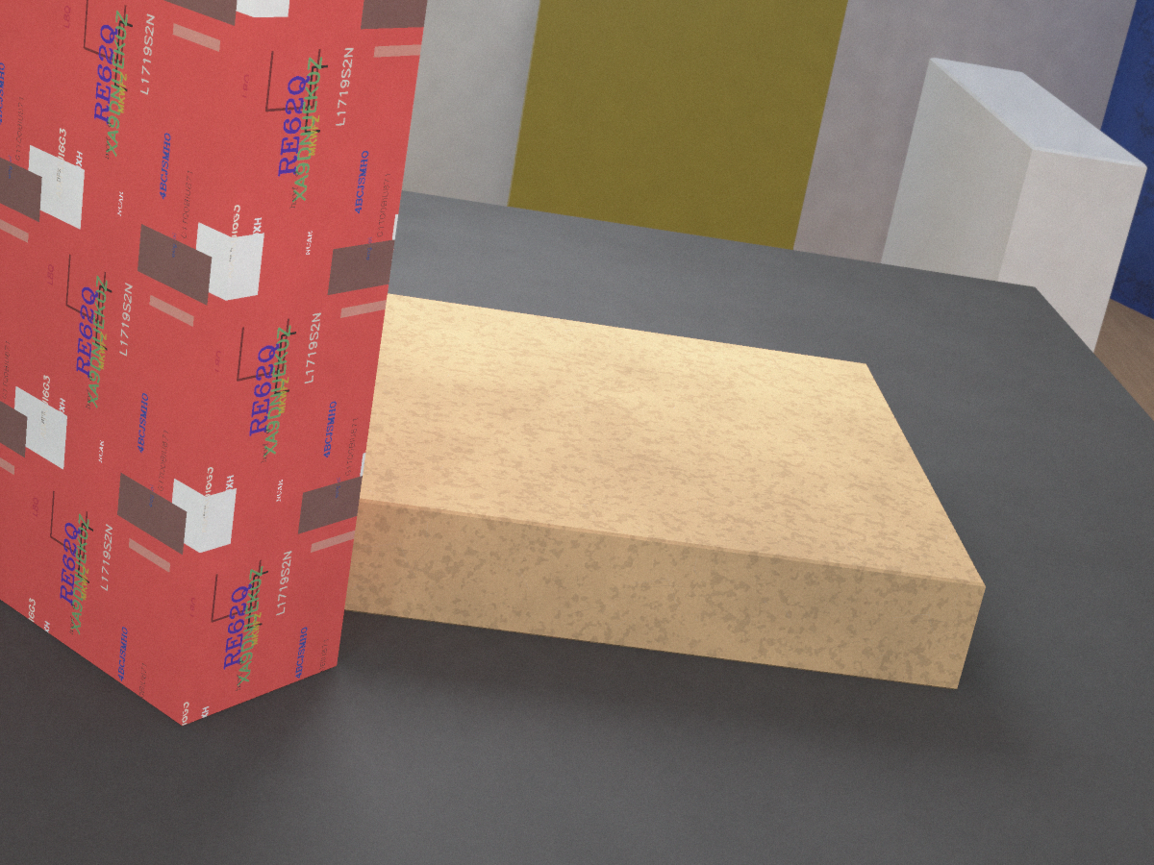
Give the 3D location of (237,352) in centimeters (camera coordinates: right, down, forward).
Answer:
(-8.1, -1.9, 43.9)

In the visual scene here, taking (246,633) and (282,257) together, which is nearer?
(282,257)

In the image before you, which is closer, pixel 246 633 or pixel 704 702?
pixel 246 633

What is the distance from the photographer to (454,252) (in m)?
0.899

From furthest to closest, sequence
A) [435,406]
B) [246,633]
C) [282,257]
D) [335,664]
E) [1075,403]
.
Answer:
1. [1075,403]
2. [435,406]
3. [335,664]
4. [246,633]
5. [282,257]

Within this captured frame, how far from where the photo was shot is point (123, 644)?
1.584 feet

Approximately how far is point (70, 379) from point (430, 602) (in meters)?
0.129

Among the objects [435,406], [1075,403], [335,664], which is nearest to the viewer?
[335,664]

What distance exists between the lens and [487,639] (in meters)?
0.544

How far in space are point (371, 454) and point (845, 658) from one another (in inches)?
6.19

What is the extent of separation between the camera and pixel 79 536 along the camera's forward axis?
19.14 inches

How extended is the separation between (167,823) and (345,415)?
11.2 centimetres

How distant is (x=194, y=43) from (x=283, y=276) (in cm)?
5.8

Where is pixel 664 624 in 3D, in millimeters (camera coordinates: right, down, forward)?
(26, 58, 551)

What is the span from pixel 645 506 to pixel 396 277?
320 millimetres

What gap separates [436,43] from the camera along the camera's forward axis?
3.370 metres

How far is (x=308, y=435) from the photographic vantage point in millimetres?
470

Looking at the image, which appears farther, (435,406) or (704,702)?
(435,406)

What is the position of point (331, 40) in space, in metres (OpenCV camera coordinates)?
(-0.057, -0.091, 0.426)

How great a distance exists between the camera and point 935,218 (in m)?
2.955

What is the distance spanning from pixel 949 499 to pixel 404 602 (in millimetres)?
256

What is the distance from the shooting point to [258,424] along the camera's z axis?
45.4cm

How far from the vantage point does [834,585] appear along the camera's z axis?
1.799 ft
